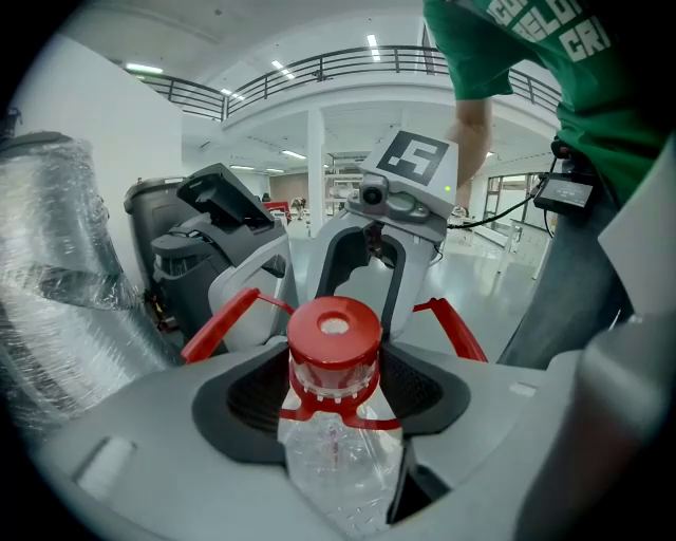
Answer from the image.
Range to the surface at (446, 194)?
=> 105 mm from the camera.
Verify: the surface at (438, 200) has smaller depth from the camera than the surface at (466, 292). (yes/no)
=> yes
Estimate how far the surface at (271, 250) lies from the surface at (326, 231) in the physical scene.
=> That's roughly 496 mm.
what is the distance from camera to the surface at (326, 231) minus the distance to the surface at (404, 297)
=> Roughly 48 mm farther from the camera.
